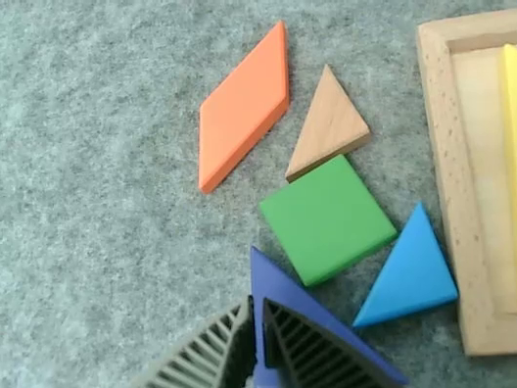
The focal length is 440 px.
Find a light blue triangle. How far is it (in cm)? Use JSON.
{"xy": [414, 281], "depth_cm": 13.7}
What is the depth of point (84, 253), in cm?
16.9
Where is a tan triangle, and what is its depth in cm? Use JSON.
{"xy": [336, 129], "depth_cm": 16.1}
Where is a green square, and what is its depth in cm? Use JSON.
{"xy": [327, 220], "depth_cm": 14.9}
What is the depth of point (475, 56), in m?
0.156
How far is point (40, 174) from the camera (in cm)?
18.1
